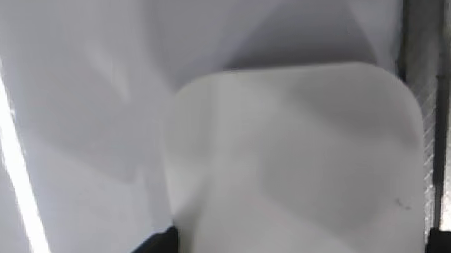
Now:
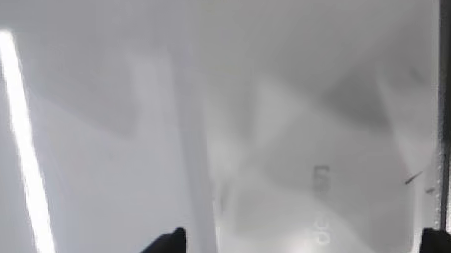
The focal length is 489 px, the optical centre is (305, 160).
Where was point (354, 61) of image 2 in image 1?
[334, 181]
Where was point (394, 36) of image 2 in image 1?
[376, 157]
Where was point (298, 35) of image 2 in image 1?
[273, 156]
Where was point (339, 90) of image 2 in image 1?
[319, 209]
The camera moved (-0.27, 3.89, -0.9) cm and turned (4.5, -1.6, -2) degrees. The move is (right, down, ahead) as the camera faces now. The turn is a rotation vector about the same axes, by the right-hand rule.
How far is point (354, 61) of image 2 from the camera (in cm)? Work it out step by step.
Match in image 1: (334, 181)
Lens distortion: small
Corrected for the turn = (334, 181) rotated by (-4.5, 1.6, 2) degrees = (347, 221)
Disparity in y = 221 − 61 = 160 px
Pixels from centre = 221 − 160 = 61 px
Depth = (focal length × move down − pixels from centre × move ahead) / disparity = (489 × 3.89 − 61 × (-0.9)) / 160 = (1902.21 − (-54.9)) / 160 = 1957.11 / 160 = 12.2 cm
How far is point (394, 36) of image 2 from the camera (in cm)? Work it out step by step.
Match in image 1: (376, 157)
Lens distortion: small
Corrected for the turn = (376, 157) rotated by (-4.5, 1.6, 2) degrees = (390, 198)
Disparity in y = 198 − 36 = 162 px
Pixels from centre = 198 − 160 = 38 px
Depth = (focal length × move down − pixels from centre × move ahead) / disparity = (489 × 3.89 − 38 × (-0.9)) / 162 = (1902.21 − (-34.2)) / 162 = 1936.41 / 162 = 12.0 cm
